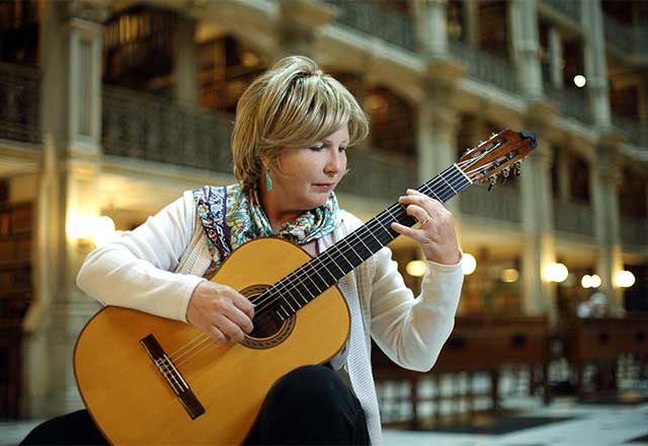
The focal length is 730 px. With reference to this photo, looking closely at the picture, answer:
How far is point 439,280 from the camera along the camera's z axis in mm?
1376

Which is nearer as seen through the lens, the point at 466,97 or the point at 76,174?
the point at 76,174

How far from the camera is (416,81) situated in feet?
39.7

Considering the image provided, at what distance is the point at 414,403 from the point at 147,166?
160 inches

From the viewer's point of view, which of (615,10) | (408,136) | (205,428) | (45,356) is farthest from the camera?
(408,136)

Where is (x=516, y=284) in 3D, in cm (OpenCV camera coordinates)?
(385, 122, 1456)

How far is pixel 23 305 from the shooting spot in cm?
724

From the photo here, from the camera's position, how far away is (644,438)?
2.01 metres

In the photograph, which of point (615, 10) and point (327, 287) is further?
point (615, 10)

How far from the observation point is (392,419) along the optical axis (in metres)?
6.29

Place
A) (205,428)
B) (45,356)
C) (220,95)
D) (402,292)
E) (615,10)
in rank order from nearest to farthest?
1. (205,428)
2. (402,292)
3. (615,10)
4. (45,356)
5. (220,95)

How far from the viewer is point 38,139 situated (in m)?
7.24

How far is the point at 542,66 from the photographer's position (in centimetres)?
1384

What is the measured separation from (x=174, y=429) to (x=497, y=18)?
14.4m

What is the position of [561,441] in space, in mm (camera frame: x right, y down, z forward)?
(1352, 1243, 4160)

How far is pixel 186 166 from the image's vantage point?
28.1 feet

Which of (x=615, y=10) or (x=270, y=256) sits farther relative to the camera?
(x=615, y=10)

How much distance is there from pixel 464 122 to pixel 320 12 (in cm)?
561

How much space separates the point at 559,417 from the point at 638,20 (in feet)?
11.4

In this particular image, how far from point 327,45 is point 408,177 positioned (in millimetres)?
2907

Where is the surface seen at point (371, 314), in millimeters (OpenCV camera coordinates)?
(99, 193, 1541)

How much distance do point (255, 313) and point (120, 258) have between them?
0.29m

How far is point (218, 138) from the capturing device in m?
9.12
